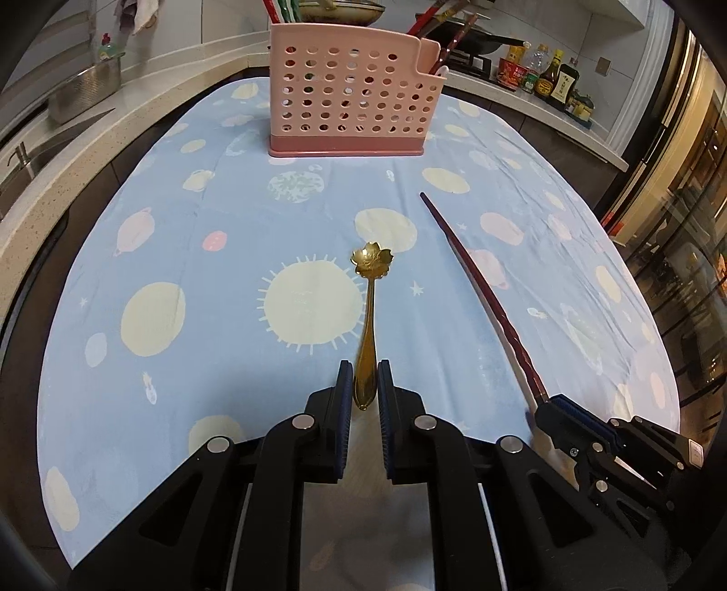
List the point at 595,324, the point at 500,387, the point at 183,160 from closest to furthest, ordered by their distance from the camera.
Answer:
the point at 500,387, the point at 595,324, the point at 183,160

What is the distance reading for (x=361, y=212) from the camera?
0.735 ft

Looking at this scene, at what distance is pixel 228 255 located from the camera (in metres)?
0.179

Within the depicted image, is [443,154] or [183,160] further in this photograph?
[443,154]

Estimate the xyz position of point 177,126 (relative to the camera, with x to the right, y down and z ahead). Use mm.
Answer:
(-286, -257, 297)

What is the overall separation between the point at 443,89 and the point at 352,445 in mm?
798

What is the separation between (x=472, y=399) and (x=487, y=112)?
62.8 centimetres

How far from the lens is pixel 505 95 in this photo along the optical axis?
21.71 inches

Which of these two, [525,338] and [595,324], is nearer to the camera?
[525,338]

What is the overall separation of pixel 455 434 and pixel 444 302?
4.83 inches

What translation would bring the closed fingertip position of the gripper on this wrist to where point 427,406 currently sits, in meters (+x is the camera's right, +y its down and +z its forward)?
(0.035, 0.027, 0.013)

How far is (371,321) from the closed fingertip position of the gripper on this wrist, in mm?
43

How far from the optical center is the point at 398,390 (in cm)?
10.0

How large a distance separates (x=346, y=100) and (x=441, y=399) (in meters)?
0.269

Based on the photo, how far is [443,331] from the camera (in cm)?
17.3

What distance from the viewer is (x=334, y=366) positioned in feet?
0.491

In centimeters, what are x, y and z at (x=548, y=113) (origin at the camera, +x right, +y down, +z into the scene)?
(54.6, -53.7, 56.4)

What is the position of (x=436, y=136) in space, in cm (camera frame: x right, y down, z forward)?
(10.6, -23.3, 35.4)

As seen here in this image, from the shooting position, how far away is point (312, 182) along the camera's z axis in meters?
0.238

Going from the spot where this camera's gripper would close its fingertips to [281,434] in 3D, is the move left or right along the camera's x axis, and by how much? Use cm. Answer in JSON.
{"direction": "left", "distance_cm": 2.4}

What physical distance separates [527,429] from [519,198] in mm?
270

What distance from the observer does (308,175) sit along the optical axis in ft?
0.804

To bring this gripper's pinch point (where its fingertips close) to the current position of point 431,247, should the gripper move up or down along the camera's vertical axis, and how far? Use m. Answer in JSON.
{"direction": "up", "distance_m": 0.072}

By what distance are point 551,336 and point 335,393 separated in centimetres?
18.1

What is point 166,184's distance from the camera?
0.701 feet

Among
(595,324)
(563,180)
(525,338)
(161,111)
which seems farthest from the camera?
(563,180)

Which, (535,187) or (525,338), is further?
(535,187)
